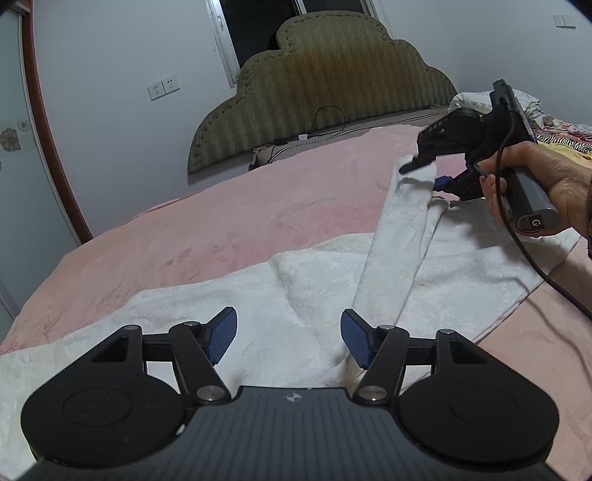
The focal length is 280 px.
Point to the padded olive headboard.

(318, 96)

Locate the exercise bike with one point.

Not in this picture.

